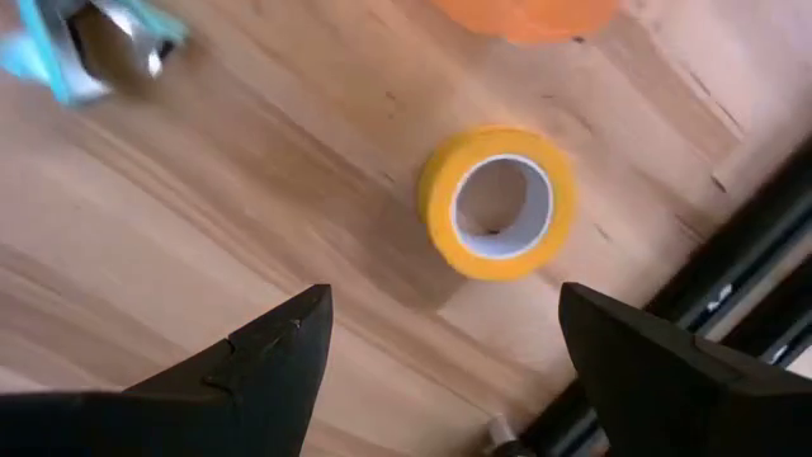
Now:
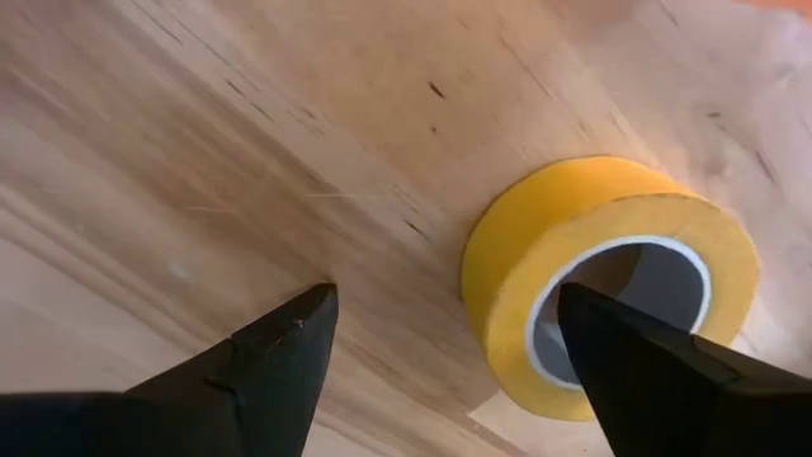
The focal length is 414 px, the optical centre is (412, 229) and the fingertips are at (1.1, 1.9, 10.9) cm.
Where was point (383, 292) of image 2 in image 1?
[373, 220]
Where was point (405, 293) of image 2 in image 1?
[386, 219]
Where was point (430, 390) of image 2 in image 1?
[409, 292]
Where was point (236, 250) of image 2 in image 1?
[288, 200]
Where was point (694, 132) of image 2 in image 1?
[538, 105]
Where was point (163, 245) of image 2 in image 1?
[242, 197]
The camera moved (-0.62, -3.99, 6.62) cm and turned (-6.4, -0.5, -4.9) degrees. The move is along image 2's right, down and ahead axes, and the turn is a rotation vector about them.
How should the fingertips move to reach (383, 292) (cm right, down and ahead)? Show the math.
Match in image 1: (373, 220)
Lens distortion: small
Corrected for the turn = (373, 220) rotated by (6.4, 0.5, 4.9) degrees = (379, 170)
Parallax in y = 170 - 292 = -122 px
Pixels from centre = 170 - 229 = -59 px
Depth = (focal length * move down - pixels from centre * move ahead) / parallax = (414 * (-3.99) - (-59) * 6.62) / (-122) = (-1651.86 - (-390.58)) / (-122) = -1261.28 / (-122) = 10.3 cm
Right of the camera = (x - centre x) * depth / focal length = (383 - 412) * 10.3 / 414 = -0.7 cm
Down from the camera = (y - centre y) * depth / focal length = (292 - 229) * 10.3 / 414 = 1.6 cm
From the fingertips = (right, down, depth) - fingertips = (-0.7, 1.6, 10.3) - (1.1, 1.9, 10.9) = (-1.8, -0.3, -0.6) cm
Between the fingers? yes
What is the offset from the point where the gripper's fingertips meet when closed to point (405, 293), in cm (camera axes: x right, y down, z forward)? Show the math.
Match in image 1: (386, 219)
Lens distortion: small
Corrected for the turn = (386, 219) rotated by (6.4, 0.5, 4.9) degrees = (392, 170)
Parallax in y = 170 - 293 = -123 px
Pixels from centre = 170 - 229 = -59 px
Depth = (focal length * move down - pixels from centre * move ahead) / parallax = (414 * (-3.99) - (-59) * 6.62) / (-123) = (-1651.86 - (-390.58)) / (-123) = -1261.28 / (-123) = 10.3 cm
Right of the camera = (x - centre x) * depth / focal length = (405 - 412) * 10.3 / 414 = -0.2 cm
Down from the camera = (y - centre y) * depth / focal length = (293 - 229) * 10.3 / 414 = 1.6 cm
From the fingertips = (right, down, depth) - fingertips = (-0.2, 1.6, 10.3) - (1.1, 1.9, 10.9) = (-1.3, -0.3, -0.6) cm
Between the fingers? yes
